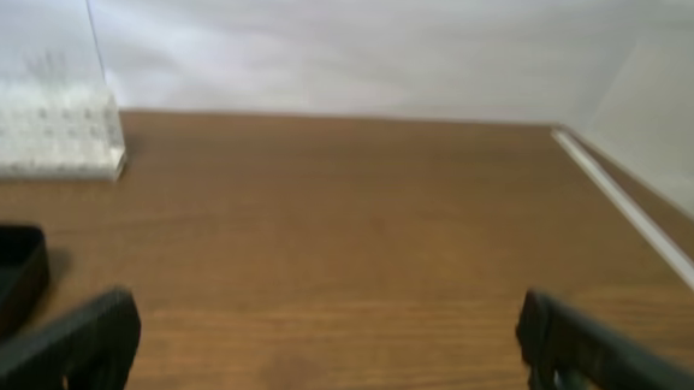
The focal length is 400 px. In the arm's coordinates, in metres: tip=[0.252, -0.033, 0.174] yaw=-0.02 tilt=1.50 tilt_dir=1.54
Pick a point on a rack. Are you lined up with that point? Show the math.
Rack: pixel (28, 139)
Going straight down, the gripper lands: below the image
Offset right in the image ≈ -0.307 m
Offset up in the image ≈ 0.300 m
Image right, in the arm's axes = (cos(yaw), sin(yaw)) = (cos(-0.02), sin(-0.02)) = (1.000, -0.020)
Image up, in the arm's axes = (-sin(yaw), cos(yaw)) = (0.020, 1.000)
Move = offset right × image right + offset up × image up = -0.307 × (1.000, -0.020) + 0.300 × (0.020, 1.000) = (-0.301, 0.306) m
Goal = tip + move = (0.252, -0.033) + (-0.301, 0.306) = (-0.049, 0.273) m
Length of the move = √((-0.301)² + 0.306²) = 0.429 m
Lined up (within 0.02 m)? 0.429 ≥ 0.02, so no
